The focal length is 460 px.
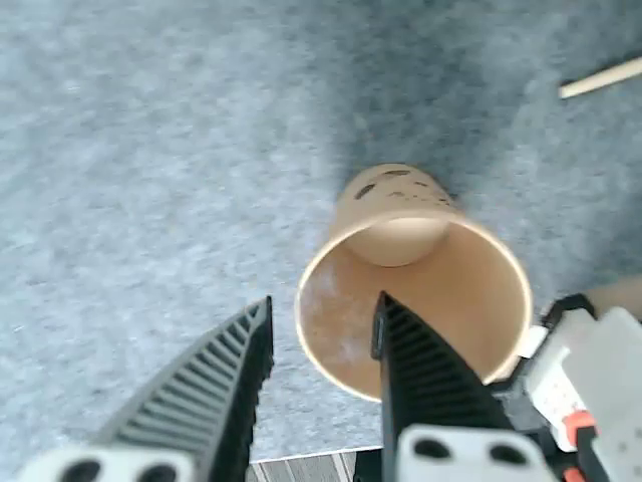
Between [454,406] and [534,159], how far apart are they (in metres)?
0.15

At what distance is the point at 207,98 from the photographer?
0.21 m

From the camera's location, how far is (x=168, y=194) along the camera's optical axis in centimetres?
21.9

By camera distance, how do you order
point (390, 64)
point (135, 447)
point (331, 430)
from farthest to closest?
point (331, 430), point (390, 64), point (135, 447)

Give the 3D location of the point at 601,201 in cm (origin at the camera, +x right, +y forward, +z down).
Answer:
(13.6, 21.4, -1.6)

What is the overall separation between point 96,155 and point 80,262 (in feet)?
0.19

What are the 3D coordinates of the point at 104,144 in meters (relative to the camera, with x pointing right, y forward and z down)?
(-0.097, 0.215, -0.043)

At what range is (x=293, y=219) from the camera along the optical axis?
0.714ft

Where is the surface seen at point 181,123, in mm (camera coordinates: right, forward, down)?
(-59, 210, -52)

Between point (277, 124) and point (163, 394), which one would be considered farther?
point (277, 124)

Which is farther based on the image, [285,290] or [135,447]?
[285,290]

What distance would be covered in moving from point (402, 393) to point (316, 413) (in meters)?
0.20

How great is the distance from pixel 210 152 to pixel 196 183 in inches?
0.65

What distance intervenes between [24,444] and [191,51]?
10.43 inches

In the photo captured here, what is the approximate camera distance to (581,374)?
21.4 centimetres

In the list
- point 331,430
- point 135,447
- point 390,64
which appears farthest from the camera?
point 331,430

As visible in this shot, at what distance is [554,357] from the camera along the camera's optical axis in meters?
0.23

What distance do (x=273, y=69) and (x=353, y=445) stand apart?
0.22m

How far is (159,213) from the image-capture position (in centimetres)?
22.3

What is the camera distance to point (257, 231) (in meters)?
0.22

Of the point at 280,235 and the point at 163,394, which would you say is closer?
the point at 163,394

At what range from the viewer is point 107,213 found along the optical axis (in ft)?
0.73

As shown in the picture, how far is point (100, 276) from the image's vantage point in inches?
9.30
